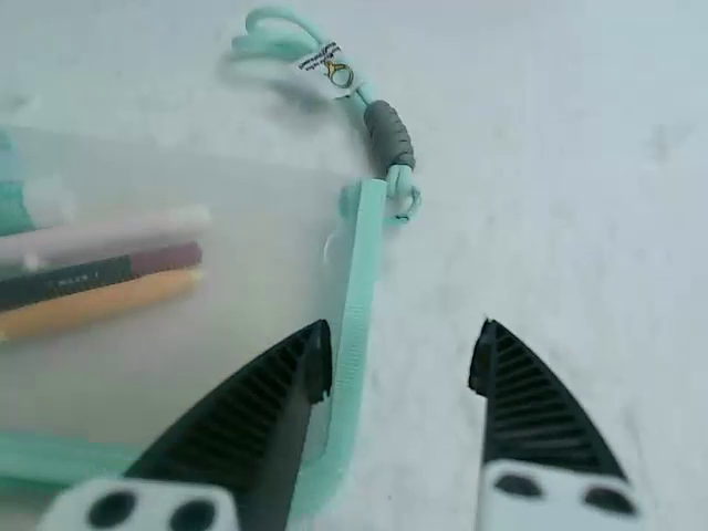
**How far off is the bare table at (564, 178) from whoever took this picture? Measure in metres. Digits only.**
0.277

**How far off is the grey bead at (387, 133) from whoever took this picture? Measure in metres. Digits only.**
0.254

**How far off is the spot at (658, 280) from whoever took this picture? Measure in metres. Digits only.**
0.244

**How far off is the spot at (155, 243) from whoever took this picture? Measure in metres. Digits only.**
0.203

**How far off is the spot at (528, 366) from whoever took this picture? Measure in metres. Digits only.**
0.111

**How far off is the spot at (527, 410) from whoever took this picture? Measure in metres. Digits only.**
0.098

